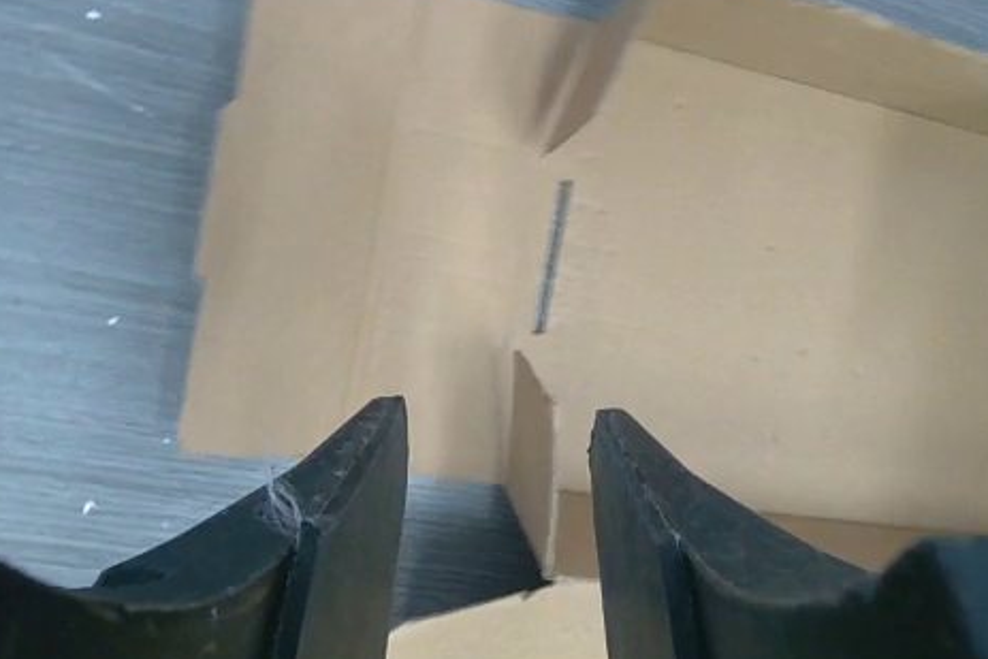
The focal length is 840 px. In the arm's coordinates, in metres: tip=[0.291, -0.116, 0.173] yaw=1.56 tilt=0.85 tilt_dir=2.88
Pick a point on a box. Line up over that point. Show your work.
Box: pixel (807, 233)
Going straight down, the gripper lands at: (375, 332)
Offset right in the image: about 0.177 m
Offset up in the image: about 0.039 m
Image right, in the arm's axes = (cos(yaw), sin(yaw)) = (cos(1.56), sin(1.56)) = (0.011, 1.000)
Image up, in the arm's axes = (-sin(yaw), cos(yaw)) = (-1.000, 0.011)
Move = offset right * image right + offset up * image up = 0.177 * (0.011, 1.000) + 0.039 * (-1.000, 0.011) = (-0.037, 0.177) m
New position = tip + move = (0.291, -0.116) + (-0.037, 0.177) = (0.254, 0.061) m
Length of the move = sqrt((-0.037)^2 + 0.177^2) = 0.181 m
Lined up before moving (within 0.02 m)? 0.181 >= 0.02, so no
